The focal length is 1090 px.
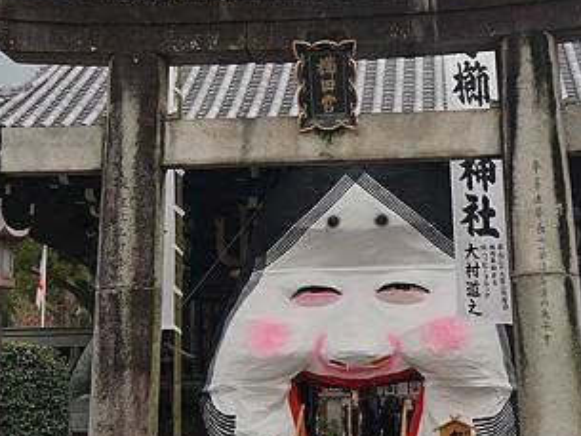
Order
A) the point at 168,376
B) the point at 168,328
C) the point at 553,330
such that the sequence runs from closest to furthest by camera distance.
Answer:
the point at 553,330 < the point at 168,328 < the point at 168,376

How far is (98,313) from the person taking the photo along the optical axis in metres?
11.6

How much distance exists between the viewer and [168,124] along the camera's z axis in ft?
39.2

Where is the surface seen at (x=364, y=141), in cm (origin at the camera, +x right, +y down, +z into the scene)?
(79, -81, 1153)

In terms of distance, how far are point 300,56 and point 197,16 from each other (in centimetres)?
123

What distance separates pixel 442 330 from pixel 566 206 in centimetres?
316

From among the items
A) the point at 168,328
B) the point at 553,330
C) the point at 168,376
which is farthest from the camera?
the point at 168,376

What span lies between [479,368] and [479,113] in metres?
3.66

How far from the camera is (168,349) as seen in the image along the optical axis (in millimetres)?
16280

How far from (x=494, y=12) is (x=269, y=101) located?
705cm

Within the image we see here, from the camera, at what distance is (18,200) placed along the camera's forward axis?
17348 millimetres

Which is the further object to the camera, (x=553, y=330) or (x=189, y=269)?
(x=189, y=269)

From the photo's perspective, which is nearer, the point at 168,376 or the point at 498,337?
the point at 498,337

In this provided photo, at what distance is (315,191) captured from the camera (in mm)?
16300

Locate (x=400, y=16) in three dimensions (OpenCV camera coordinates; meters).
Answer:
(1.20, -2.19, 11.78)

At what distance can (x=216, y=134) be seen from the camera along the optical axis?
11.8 metres

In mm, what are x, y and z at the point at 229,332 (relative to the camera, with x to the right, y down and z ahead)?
(-799, 1501, 14289)

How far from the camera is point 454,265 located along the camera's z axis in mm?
14446

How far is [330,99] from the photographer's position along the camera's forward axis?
456 inches

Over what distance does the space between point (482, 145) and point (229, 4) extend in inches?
125

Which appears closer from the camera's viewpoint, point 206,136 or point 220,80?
point 206,136

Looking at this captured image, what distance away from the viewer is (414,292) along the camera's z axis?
14417 millimetres

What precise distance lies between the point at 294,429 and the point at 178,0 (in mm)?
5508
